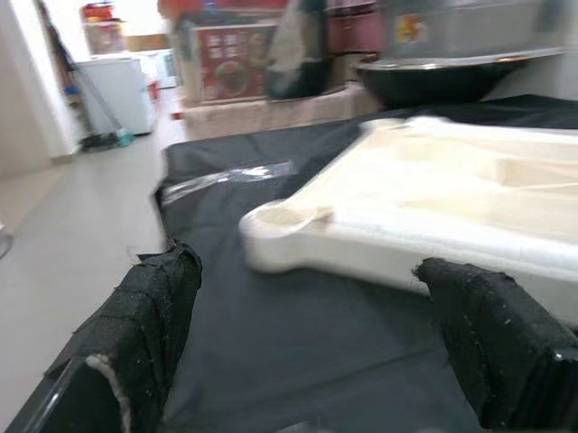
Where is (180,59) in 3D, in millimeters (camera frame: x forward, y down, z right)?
(980, -416, -293)

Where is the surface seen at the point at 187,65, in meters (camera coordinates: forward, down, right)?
(0.977, -0.400, -0.273)

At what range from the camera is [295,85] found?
3.304ft

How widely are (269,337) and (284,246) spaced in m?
0.07

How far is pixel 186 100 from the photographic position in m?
1.02

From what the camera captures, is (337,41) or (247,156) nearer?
(247,156)

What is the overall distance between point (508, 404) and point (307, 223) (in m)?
0.22

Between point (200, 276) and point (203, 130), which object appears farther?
point (203, 130)

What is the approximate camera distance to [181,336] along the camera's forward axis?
8.6 centimetres

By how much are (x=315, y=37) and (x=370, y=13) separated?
0.15m

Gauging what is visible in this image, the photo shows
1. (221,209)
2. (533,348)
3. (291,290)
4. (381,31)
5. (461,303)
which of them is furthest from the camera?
(381,31)

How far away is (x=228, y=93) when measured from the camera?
1.00 meters

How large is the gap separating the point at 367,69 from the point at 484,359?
83.4cm

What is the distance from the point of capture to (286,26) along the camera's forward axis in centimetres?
95.7

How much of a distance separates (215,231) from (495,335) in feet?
1.02

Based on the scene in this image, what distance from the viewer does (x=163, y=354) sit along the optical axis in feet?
0.25

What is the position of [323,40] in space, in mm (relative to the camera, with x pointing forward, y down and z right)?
(1027, -492, 94)

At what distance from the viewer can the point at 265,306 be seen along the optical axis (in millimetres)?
259

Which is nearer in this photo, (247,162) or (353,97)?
(247,162)

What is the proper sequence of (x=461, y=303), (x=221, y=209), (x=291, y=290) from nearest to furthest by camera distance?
(x=461, y=303) < (x=291, y=290) < (x=221, y=209)

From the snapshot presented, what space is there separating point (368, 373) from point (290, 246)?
0.369 ft

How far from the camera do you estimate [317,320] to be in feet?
0.80

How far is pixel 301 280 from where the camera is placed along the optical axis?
11.08 inches
